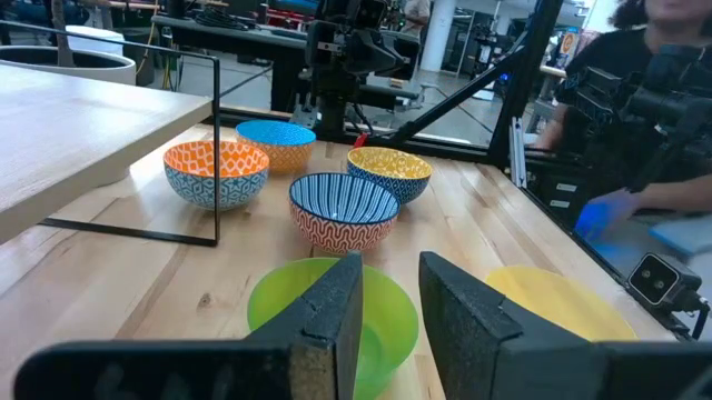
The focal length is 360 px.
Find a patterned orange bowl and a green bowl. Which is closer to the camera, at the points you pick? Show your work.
Patterned orange bowl: pixel (293, 148), depth ~ 52.2 cm
Green bowl: pixel (389, 329), depth ~ 29.1 cm
Comparison: 29.1 < 52.2
Closer: green bowl
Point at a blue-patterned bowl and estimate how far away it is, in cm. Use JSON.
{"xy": [402, 165], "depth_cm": 56.8}
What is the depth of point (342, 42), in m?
0.521
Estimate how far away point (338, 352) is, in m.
0.061
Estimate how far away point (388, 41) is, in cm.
54.3
